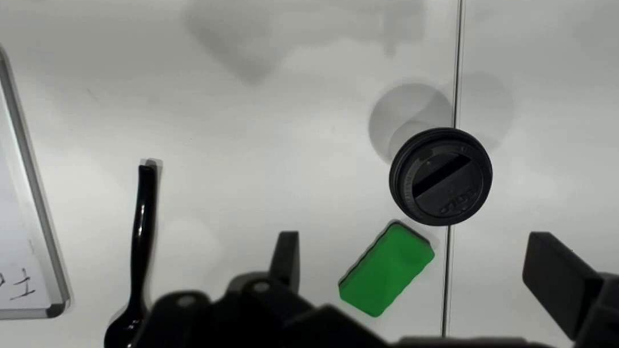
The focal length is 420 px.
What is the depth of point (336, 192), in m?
0.420
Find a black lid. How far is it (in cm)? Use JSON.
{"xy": [441, 178], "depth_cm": 31.1}
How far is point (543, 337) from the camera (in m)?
0.503
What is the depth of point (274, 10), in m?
0.354
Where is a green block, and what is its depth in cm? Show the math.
Pixel: (387, 271)
Edges: (354, 306), (418, 233)
Apparent size = sqrt((418 - 354)**2 + (306 - 233)**2) = 97 px
Real size ~ 10.5 cm
Distance = focal length * real size / apparent size = 420 * 10.5 / 97 = 45.5 cm
